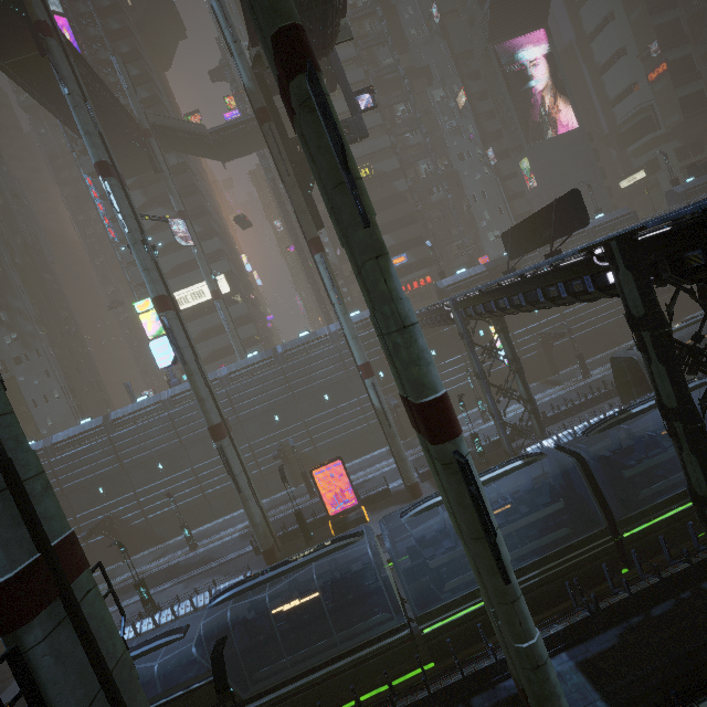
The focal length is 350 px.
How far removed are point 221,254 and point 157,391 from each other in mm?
39522

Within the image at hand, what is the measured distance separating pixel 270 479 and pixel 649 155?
80303 mm

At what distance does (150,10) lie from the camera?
4972cm

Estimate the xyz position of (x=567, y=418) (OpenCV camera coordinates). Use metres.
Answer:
(16.63, 5.03, 27.50)

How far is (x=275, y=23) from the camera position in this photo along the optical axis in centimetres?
788

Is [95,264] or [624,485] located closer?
[624,485]

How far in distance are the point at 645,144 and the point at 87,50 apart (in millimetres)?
85768

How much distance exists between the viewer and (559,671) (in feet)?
36.7

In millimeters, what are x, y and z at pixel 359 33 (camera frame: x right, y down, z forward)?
(834, -43877, 48500)

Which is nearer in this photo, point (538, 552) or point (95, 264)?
point (538, 552)

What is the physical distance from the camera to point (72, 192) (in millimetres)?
70312

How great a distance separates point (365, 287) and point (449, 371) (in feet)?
98.1

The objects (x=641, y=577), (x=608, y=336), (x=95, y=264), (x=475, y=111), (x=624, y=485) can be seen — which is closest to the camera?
(x=641, y=577)

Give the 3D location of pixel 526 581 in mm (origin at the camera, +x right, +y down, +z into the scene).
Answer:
(6392, 8434, 13070)

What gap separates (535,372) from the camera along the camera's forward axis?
38.6m

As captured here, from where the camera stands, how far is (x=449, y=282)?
3797 cm

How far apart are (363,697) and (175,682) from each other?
703 cm

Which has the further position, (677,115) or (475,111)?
(677,115)

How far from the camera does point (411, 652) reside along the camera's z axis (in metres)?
12.8

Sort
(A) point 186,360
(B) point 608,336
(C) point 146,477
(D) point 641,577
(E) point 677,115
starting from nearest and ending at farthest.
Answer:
1. (D) point 641,577
2. (A) point 186,360
3. (C) point 146,477
4. (B) point 608,336
5. (E) point 677,115

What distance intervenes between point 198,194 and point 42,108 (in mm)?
54442

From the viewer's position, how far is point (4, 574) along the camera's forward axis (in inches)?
303

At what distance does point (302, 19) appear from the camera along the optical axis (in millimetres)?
17938
